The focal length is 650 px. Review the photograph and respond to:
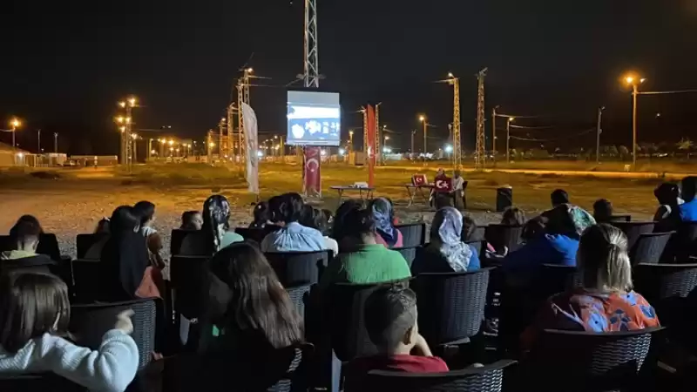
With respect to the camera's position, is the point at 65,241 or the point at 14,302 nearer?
the point at 14,302

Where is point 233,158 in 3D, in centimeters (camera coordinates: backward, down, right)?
(-5562, -324, -986)

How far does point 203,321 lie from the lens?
298cm

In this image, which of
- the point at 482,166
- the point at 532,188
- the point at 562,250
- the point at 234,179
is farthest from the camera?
the point at 482,166

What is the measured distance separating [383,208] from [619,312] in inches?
125

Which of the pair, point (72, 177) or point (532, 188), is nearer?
point (532, 188)

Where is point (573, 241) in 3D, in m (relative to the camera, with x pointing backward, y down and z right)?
(-4.75, 0.33, 1.64)

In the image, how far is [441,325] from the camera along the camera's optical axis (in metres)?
4.20

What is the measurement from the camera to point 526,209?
61.2 feet

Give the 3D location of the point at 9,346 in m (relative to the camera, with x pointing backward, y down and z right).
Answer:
(-2.21, 0.51, -1.15)

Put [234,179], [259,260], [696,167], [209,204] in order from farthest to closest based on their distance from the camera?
[696,167], [234,179], [209,204], [259,260]

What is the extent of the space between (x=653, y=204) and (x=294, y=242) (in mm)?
18603

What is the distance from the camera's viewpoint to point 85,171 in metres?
56.2

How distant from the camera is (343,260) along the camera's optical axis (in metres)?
4.07

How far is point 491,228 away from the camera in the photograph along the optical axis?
6629mm

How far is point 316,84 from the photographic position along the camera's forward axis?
21.6 meters

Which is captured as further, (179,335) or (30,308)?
(179,335)

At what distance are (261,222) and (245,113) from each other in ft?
36.8

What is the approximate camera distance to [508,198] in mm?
16969

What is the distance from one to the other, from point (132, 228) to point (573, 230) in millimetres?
3202

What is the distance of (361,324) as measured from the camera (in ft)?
11.8

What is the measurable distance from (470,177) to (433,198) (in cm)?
2556

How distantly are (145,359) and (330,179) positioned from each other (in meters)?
38.5
